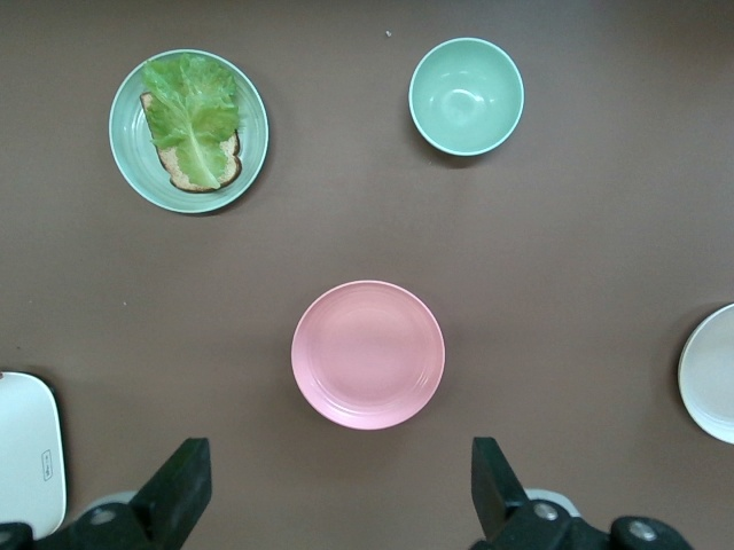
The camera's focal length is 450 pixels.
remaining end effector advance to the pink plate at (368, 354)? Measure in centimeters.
42.8 cm.

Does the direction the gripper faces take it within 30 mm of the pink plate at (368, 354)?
No.

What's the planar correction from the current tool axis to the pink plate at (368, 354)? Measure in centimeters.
Right by 0.7 cm, down by 7.6 cm.

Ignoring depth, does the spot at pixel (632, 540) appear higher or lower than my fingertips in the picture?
Lower.

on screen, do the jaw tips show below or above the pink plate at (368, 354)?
Below.

